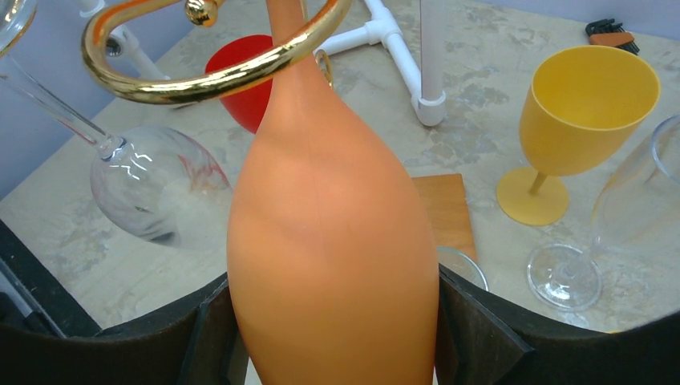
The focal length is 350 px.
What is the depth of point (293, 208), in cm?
8.6
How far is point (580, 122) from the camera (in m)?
0.302
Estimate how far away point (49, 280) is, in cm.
45.7
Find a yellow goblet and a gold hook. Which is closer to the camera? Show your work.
Yellow goblet: at (596, 87), depth ≈ 28.1 cm
Gold hook: at (220, 83), depth ≈ 7.2 cm
Compare the depths: 7.2 < 28.1
Closer to the camera: gold hook
